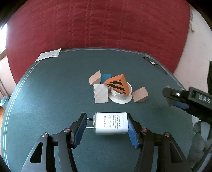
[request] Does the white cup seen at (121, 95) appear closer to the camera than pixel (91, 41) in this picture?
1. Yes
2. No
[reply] 1
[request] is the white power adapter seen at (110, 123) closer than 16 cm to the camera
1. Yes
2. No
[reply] 1
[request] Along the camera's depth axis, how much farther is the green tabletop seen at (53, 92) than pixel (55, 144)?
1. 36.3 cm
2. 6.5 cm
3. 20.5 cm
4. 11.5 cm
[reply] 4
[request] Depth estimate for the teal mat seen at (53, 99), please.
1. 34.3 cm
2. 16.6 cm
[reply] 2
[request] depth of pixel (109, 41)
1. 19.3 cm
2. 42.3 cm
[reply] 2
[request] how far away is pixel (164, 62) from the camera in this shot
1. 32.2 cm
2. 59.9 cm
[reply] 2
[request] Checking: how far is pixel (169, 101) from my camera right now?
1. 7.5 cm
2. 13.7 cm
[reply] 2
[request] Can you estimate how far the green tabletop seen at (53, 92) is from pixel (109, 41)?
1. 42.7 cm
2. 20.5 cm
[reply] 1
